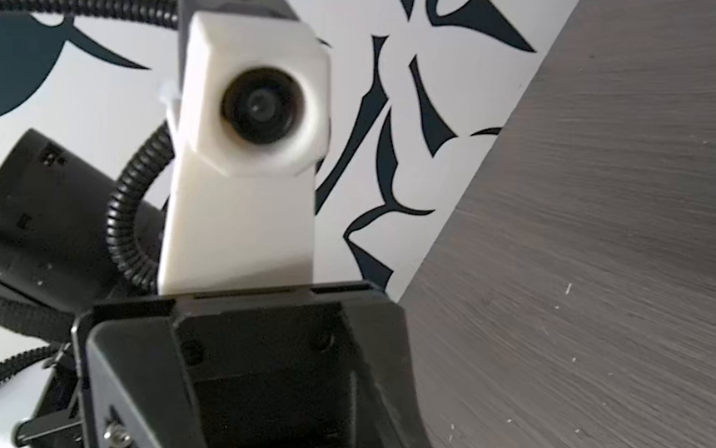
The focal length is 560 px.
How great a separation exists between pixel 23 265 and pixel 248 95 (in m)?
0.12

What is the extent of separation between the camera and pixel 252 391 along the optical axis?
171 mm

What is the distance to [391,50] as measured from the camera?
0.73m

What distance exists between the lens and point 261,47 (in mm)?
144

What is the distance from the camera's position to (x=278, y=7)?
0.15 metres

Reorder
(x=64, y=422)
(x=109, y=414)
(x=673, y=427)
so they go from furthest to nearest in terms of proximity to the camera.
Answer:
(x=673, y=427) → (x=64, y=422) → (x=109, y=414)

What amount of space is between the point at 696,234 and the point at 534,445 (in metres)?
0.19

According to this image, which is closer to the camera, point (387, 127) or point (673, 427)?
point (673, 427)

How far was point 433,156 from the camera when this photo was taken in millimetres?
776

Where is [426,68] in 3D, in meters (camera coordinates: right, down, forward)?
(0.086, -0.176, 0.751)

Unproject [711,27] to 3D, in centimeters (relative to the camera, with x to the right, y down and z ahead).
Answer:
(30.9, -15.5, 52.2)

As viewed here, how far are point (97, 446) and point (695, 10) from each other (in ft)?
1.98

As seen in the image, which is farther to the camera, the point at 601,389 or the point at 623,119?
the point at 623,119

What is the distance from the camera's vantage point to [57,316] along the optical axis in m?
0.22

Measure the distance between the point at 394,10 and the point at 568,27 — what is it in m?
0.21

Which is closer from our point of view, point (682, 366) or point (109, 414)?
point (109, 414)

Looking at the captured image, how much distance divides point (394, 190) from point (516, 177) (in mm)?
178

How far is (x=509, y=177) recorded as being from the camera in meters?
0.65

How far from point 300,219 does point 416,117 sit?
0.61 metres

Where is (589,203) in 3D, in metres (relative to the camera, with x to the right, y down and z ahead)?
(0.212, -0.014, 0.523)

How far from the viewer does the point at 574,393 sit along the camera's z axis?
1.386ft

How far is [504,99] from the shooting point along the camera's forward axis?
796 mm

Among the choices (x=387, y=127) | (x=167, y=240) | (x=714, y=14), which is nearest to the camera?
(x=167, y=240)
